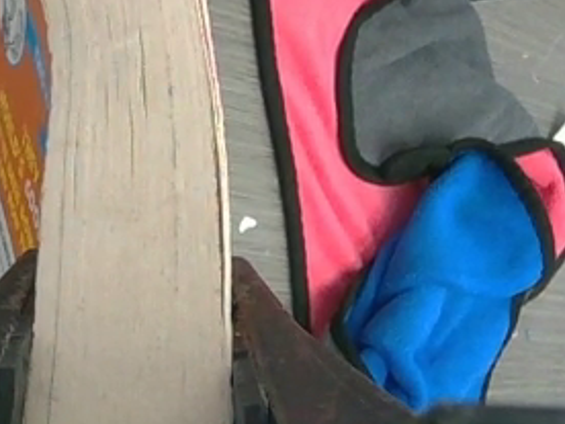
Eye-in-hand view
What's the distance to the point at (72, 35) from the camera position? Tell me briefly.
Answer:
13.5 cm.
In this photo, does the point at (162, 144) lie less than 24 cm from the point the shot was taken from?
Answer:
yes
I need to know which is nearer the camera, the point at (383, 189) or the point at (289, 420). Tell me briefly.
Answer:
The point at (289, 420) is the nearer one.
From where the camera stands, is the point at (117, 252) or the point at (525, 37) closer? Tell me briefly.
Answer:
Closer: the point at (117, 252)
